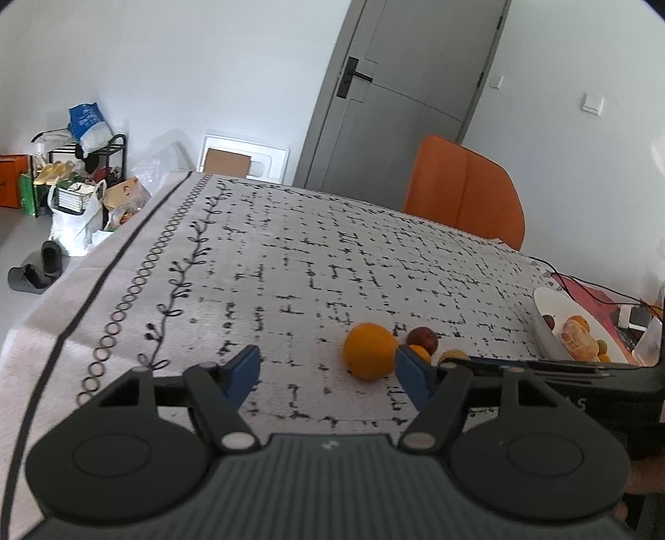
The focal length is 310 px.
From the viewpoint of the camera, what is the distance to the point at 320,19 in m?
1.158

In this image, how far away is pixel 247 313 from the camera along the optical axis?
213 millimetres

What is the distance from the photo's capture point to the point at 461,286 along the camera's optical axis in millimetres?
352

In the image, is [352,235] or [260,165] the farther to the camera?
[260,165]

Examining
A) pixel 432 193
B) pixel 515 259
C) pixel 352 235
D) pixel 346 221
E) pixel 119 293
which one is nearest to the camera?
pixel 119 293

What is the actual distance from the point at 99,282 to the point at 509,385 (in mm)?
257

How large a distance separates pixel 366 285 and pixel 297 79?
148.5 cm

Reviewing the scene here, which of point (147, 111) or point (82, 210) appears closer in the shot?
point (82, 210)

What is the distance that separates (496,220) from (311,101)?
112.9 centimetres

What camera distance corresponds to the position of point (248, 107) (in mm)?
1398

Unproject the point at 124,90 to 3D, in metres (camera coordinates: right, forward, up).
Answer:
(-1.127, 1.177, 1.027)

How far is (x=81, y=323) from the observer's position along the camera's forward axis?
0.504 feet

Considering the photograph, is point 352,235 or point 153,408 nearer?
point 153,408

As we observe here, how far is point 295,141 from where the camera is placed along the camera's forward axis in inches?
60.93

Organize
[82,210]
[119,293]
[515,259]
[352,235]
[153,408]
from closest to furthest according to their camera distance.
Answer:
[153,408], [119,293], [352,235], [515,259], [82,210]

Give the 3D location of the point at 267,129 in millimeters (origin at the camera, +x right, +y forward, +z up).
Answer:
(-326, 1486, 786)

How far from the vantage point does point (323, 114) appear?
147.3 cm

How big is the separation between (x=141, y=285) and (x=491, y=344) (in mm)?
323

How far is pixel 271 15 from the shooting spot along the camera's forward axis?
3.647 ft

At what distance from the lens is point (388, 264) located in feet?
1.134

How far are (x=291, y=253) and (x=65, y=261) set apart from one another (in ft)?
4.918

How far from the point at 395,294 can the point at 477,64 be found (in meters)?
1.856

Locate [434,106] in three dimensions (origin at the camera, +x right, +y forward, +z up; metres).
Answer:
(0.601, 1.503, 0.983)
